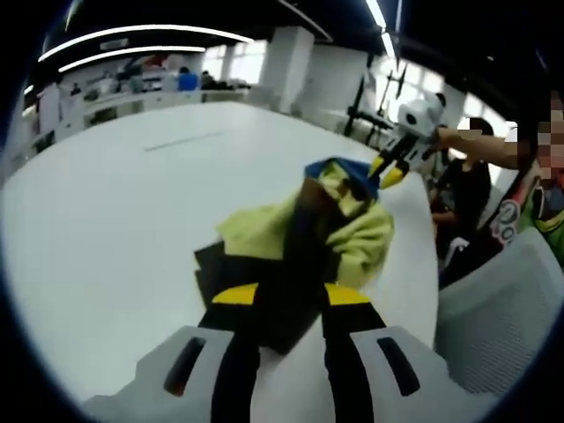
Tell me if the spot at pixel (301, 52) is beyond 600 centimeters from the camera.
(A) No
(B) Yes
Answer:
(A) No
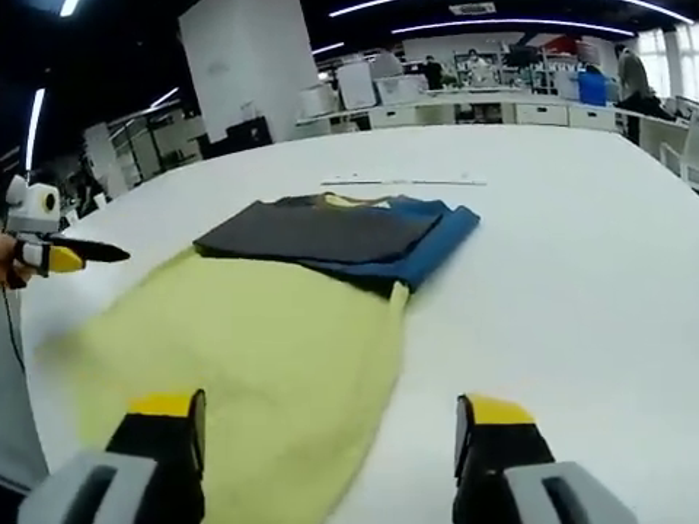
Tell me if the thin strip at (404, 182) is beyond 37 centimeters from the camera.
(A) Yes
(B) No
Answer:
(A) Yes
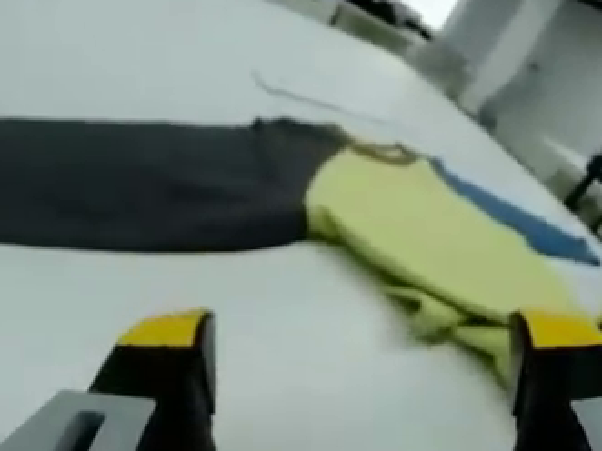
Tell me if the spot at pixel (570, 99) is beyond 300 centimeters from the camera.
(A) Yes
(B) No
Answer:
(A) Yes
